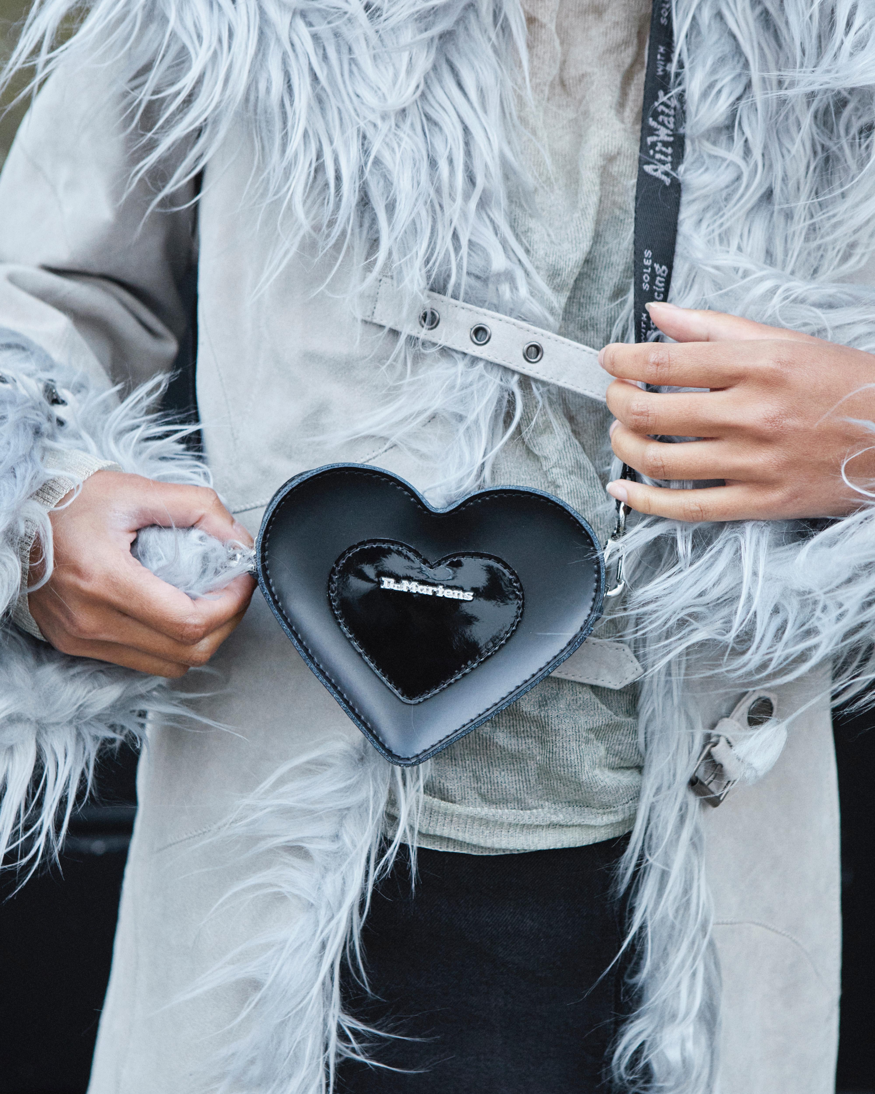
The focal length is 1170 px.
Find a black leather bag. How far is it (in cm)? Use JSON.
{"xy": [427, 599], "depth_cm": 61.2}
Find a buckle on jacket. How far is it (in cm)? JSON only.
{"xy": [714, 771], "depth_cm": 67.0}
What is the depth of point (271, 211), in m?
0.645
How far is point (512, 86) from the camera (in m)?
0.632
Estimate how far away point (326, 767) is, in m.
0.658
